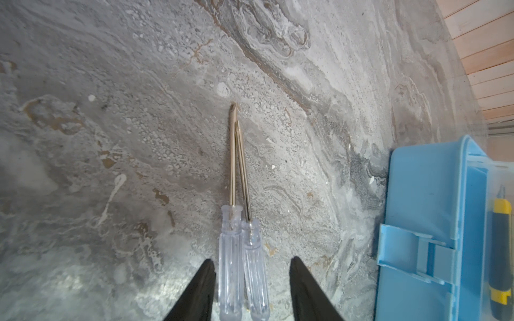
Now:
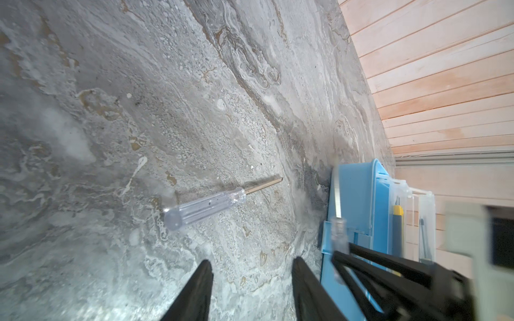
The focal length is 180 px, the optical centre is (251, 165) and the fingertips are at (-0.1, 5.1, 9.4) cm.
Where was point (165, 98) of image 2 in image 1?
[142, 93]
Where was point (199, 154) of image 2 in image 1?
[196, 161]
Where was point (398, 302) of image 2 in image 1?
out of view
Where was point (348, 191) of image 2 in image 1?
[417, 183]
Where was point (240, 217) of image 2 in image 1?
[260, 232]
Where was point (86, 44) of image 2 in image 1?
[23, 38]
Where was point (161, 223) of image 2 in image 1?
[154, 253]
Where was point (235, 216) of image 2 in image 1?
[254, 233]
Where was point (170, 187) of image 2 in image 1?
[161, 208]
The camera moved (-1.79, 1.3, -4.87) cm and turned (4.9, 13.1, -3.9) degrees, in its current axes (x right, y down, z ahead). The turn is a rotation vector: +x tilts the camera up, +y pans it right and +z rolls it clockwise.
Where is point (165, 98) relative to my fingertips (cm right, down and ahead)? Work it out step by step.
Same point in image 1: (142, 93)
Lens distortion: small
With the camera's turn undone = (142, 93) rotated by (-4.9, -13.1, 3.9) degrees = (87, 89)
Parallax in x = 87 - 165 = -78 px
Pixels from centre = 87 - 251 = -164 px
Depth = (focal length × move right - pixels from centre × move ahead) / parallax = (180 × (-1.79) - (-164) × (-4.87)) / (-78) = (-322.2 - 798.68) / (-78) = -1120.88 / (-78) = 14.4 cm
Right of the camera ≈ -6.9 cm
Down from the camera ≈ -5.1 cm
Offset = (right, down, depth) - fingertips = (-6.9, -5.1, 14.4) - (-0.1, 5.1, 9.4) = (-6.8, -10.2, 5.0) cm
Between the fingers? no
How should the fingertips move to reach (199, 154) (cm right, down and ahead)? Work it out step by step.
Same point in image 1: (196, 161)
Lens distortion: small
With the camera's turn undone = (196, 161) rotated by (-4.9, -13.1, 3.9) degrees = (147, 171)
Parallax in x = 147 - 199 = -52 px
Pixels from centre = 147 - 251 = -104 px
Depth = (focal length × move right - pixels from centre × move ahead) / parallax = (180 × (-1.79) - (-104) × (-4.87)) / (-52) = (-322.2 - 506.48) / (-52) = -828.68 / (-52) = 15.9 cm
Right of the camera = (x - centre x) × depth / focal length = (199 - 251) × 15.9 / 180 = -4.6 cm
Down from the camera = (y - centre y) × depth / focal length = (154 - 165) × 15.9 / 180 = -1.0 cm
Offset = (right, down, depth) - fingertips = (-4.6, -1.0, 15.9) - (-0.1, 5.1, 9.4) = (-4.5, -6.1, 6.5) cm
Between the fingers? no
